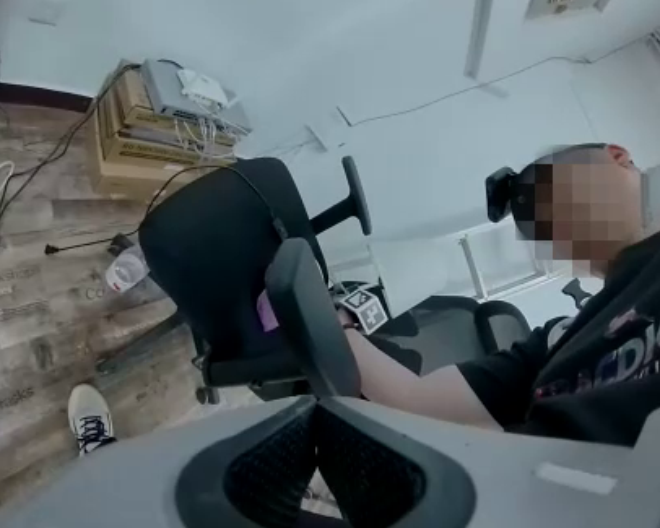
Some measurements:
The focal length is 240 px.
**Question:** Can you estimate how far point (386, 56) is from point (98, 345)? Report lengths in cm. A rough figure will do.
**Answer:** around 155 cm

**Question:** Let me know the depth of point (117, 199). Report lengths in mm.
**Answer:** around 688 mm

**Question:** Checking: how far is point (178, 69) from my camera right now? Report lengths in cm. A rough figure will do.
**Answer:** around 62 cm

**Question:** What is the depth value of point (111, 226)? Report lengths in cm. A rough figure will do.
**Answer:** around 64 cm

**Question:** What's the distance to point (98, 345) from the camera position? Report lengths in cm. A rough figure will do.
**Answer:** around 50 cm

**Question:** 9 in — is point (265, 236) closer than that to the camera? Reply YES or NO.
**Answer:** NO

